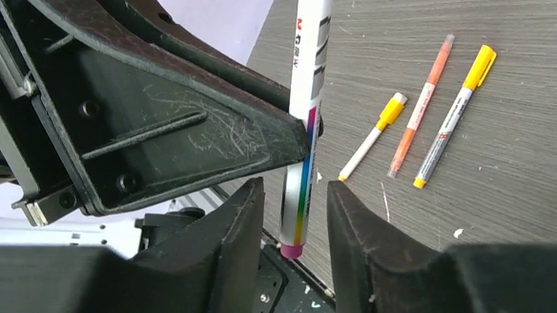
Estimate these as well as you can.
Question: Claim one: the magenta cap seen at (x=289, y=252) sits left of the yellow pen cap seen at (x=486, y=56). Claim two: the magenta cap seen at (x=289, y=252) sits right of the yellow pen cap seen at (x=486, y=56). Which claim is false, the first claim or the second claim?
A: the first claim B: the second claim
Answer: B

Question: Which way, leftward or rightward in the camera's view, must the magenta cap seen at (x=289, y=252) be slid to knock into the yellow pen cap seen at (x=486, y=56)?
A: leftward B: rightward
Answer: B

Question: If the lens is focused on the yellow pen cap seen at (x=486, y=56), should I tell the photographer to turn the focus farther or nearer to sharpen the magenta cap seen at (x=289, y=252)?
A: nearer B: farther
Answer: A

